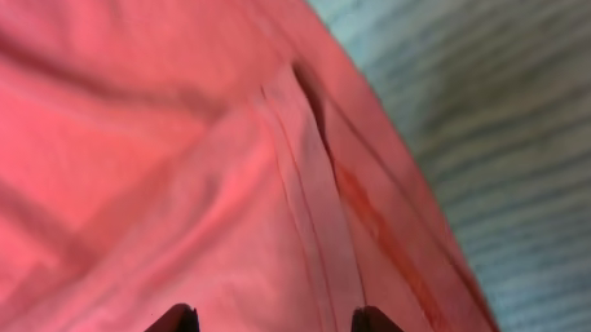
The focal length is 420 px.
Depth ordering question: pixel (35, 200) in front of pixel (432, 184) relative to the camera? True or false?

false

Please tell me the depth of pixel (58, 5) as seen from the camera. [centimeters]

16.2 centimetres

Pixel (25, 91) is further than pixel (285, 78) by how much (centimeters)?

2.4 centimetres

